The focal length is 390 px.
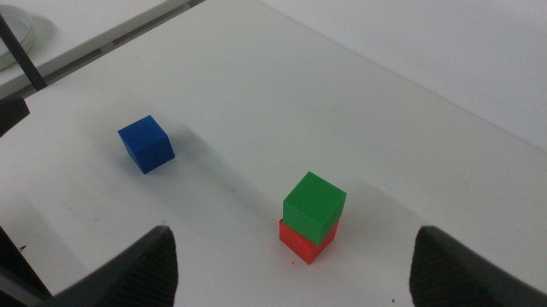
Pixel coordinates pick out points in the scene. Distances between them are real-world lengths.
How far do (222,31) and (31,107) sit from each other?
353mm

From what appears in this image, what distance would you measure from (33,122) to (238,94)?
32.4 centimetres

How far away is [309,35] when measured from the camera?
0.729m

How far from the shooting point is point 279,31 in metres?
0.739

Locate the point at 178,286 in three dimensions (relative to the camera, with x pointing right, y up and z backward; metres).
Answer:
(-0.112, -0.157, -0.454)

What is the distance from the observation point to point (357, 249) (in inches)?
18.93

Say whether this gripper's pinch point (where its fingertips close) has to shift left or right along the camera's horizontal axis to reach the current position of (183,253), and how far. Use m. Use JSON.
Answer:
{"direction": "left", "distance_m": 0.118}

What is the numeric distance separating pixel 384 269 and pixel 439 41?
34.0 cm

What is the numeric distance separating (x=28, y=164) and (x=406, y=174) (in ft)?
1.781

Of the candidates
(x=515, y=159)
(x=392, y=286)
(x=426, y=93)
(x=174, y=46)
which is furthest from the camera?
(x=174, y=46)

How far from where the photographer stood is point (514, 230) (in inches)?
19.61

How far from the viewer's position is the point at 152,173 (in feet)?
1.804

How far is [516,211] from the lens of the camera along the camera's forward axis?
0.514m

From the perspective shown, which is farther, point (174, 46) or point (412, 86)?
point (174, 46)

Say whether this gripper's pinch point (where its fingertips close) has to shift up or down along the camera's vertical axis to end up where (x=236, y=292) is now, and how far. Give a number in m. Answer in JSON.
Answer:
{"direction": "down", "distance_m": 0.131}

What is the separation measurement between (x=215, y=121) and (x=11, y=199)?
0.983 feet

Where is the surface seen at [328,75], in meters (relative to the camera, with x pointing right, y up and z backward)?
(0.094, 0.133, -0.664)

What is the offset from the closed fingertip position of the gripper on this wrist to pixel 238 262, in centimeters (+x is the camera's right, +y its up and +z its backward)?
(-4.9, -10.2, -35.2)

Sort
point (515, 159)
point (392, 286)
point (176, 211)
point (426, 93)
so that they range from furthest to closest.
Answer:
1. point (426, 93)
2. point (515, 159)
3. point (176, 211)
4. point (392, 286)

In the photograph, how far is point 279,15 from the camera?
766mm

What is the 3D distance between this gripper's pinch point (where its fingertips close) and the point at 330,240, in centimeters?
37.3

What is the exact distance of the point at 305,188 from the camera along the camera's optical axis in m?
0.412

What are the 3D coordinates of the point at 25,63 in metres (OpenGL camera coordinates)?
(-0.384, 0.138, -0.599)

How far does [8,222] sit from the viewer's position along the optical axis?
0.508m

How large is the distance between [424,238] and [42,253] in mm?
506

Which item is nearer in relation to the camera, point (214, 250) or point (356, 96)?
point (214, 250)

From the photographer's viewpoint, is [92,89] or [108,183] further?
[92,89]
